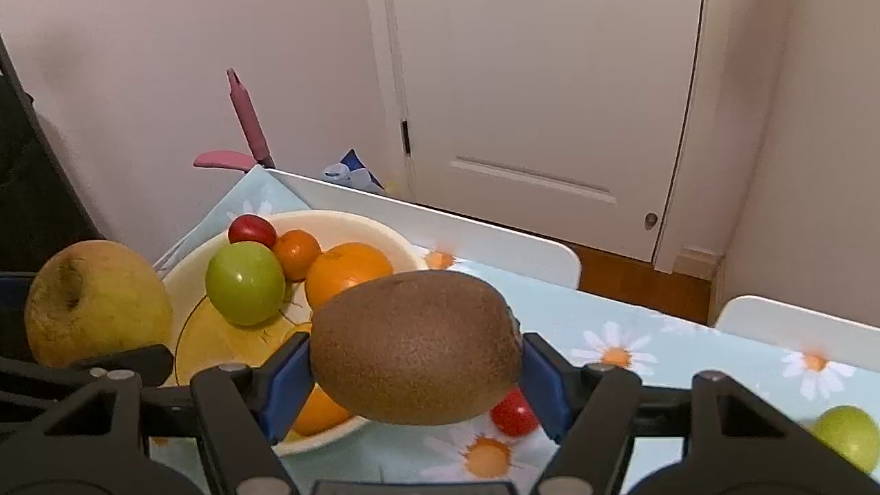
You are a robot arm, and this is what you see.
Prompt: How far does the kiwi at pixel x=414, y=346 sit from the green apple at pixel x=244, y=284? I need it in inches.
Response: About 9.1 in.

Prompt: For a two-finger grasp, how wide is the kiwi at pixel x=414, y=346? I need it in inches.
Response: It measures about 2.2 in.

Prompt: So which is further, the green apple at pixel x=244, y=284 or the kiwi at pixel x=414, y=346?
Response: The green apple sits farther back.

